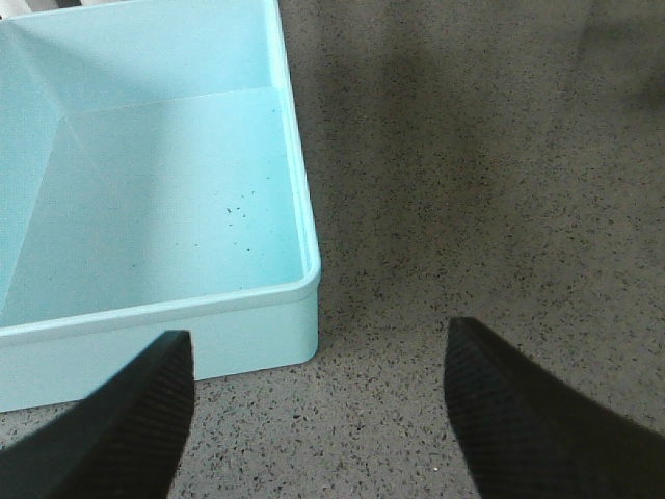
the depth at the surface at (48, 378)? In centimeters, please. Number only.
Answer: 28.5
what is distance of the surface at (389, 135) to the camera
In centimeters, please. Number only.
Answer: 45.6
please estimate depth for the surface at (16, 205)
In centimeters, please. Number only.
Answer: 40.7
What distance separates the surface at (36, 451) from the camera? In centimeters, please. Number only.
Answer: 6.9
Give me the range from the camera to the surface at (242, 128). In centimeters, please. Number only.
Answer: 47.3
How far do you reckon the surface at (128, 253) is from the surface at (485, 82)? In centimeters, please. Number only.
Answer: 35.6
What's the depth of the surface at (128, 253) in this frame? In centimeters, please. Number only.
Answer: 38.9
